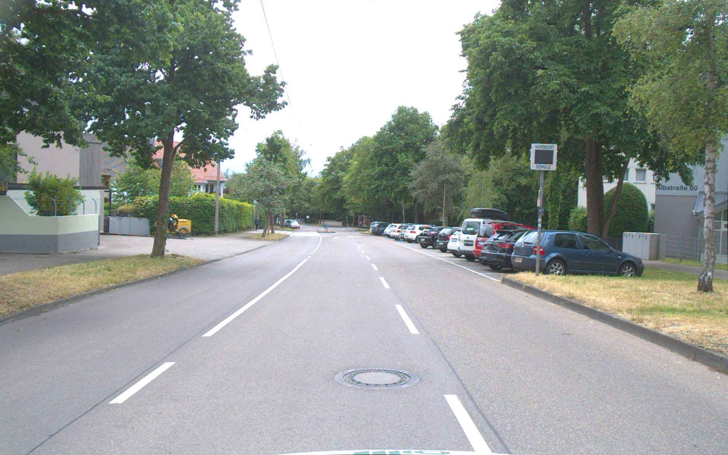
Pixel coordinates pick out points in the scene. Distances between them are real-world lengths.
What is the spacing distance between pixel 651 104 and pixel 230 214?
46072 mm

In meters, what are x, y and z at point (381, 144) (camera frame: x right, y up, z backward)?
(1.38, 9.34, -75.36)

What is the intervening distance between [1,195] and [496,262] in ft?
54.3

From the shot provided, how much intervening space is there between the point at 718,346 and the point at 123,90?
14.7 metres

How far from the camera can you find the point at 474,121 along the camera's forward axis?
23046 mm

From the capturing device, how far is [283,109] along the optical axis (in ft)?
64.7

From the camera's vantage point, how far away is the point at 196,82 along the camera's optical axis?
65.4 ft

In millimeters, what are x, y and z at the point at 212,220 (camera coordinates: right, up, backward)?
(-12093, 258, -47044)

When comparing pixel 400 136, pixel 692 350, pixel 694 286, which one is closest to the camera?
pixel 692 350

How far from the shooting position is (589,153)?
79.6 ft

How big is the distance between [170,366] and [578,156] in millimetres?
22472

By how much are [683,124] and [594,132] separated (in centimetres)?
739

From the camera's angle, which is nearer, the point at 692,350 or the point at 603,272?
the point at 692,350

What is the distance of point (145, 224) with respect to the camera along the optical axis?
146ft

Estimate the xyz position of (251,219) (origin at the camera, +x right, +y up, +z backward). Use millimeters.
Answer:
(-14041, 457, -72354)

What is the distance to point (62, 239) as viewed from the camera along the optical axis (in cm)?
2112

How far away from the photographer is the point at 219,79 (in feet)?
58.3

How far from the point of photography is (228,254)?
90.4 ft

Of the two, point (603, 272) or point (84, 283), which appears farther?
point (603, 272)

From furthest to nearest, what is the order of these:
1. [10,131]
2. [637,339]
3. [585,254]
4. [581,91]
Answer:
[581,91] → [585,254] → [10,131] → [637,339]

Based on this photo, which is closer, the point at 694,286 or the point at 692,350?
the point at 692,350

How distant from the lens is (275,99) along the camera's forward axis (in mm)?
19054

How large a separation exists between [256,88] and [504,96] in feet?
27.4
